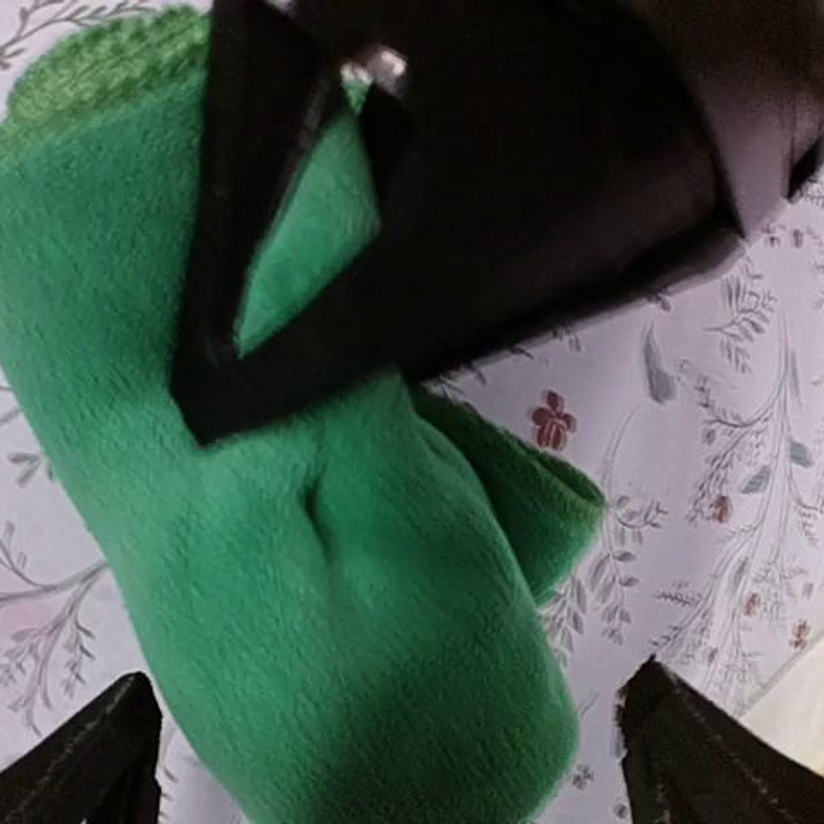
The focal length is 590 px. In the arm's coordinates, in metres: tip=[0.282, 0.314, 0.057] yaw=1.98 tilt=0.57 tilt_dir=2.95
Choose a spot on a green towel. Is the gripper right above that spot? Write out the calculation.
Green towel: at (333, 570)
Where the gripper would land: (391, 707)
Gap right in the image ≈ -0.011 m
Gap up in the image ≈ 0.029 m
Image right, in the arm's axes = (cos(yaw), sin(yaw)) = (cos(1.98), sin(1.98)) = (-0.398, 0.917)
Image up, in the arm's axes = (-sin(yaw), cos(yaw)) = (-0.917, -0.398)
Move = gap right × image right + gap up × image up = -0.011 × (-0.398, 0.917) + 0.029 × (-0.917, -0.398) = (-0.022, -0.022) m
New position = tip + move = (0.282, 0.314) + (-0.022, -0.022) = (0.260, 0.292) m
Length of the move = √((-0.022)² + (-0.022)²) = 0.031 m
Lined up (within 0.02 m)? 0.031 ≥ 0.02, so no
